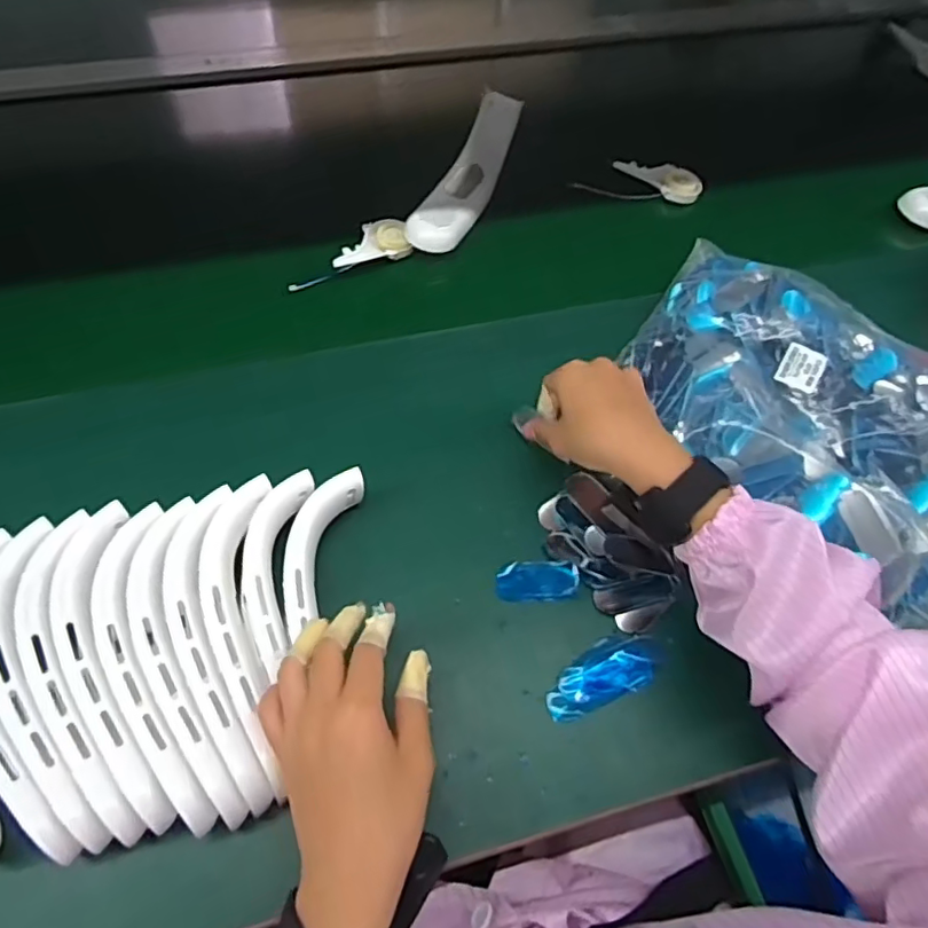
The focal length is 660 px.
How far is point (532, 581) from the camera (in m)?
0.467
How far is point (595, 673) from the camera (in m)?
0.444
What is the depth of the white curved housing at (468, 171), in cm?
64.6
